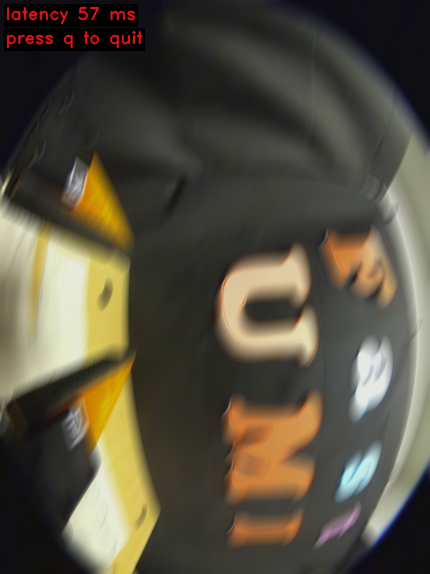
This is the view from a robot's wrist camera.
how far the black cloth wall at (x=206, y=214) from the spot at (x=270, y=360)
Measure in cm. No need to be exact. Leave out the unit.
48
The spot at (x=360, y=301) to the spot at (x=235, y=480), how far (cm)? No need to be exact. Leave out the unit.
72
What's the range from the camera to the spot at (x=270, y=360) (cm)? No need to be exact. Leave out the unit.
51
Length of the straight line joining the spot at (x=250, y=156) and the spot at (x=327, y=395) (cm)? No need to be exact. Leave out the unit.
78
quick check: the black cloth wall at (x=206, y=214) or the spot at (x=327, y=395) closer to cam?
spot at (x=327, y=395)
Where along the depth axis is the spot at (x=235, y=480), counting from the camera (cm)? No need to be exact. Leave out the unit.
41
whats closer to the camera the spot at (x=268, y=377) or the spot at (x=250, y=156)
spot at (x=268, y=377)
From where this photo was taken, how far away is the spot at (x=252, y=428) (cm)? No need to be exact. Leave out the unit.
46
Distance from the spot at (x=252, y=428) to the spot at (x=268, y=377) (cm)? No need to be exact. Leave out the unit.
15
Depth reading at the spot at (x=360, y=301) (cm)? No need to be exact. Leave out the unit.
50
